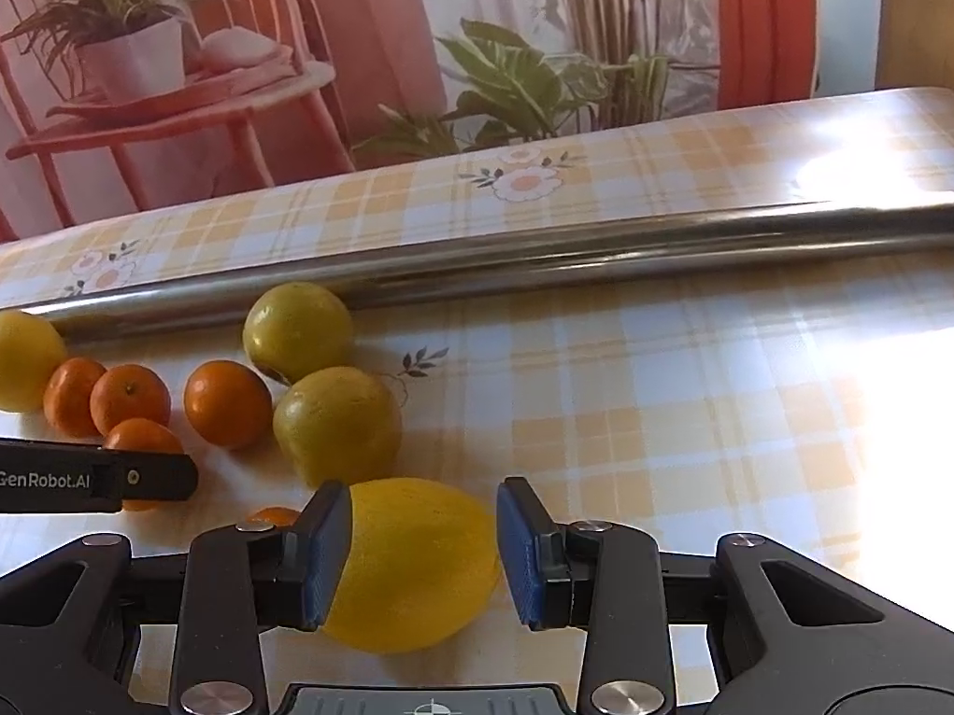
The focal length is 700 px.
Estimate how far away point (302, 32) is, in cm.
66.3
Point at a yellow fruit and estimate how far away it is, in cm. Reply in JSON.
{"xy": [421, 561], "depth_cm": 18.6}
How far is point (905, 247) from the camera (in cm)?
26.8
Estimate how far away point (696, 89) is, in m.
0.622
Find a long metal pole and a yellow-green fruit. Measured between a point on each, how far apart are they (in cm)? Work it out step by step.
Long metal pole: at (666, 245), depth ~ 29.0 cm
Yellow-green fruit: at (339, 427), depth ~ 23.9 cm
Gap in the image plane ~ 15.1 cm
Depth gap = 29.0 - 23.9 = 5.1 cm
Distance = sqrt(gap in the image plane**2 + depth gap**2) = sqrt(15.1**2 + 5.1**2) = 15.9 cm
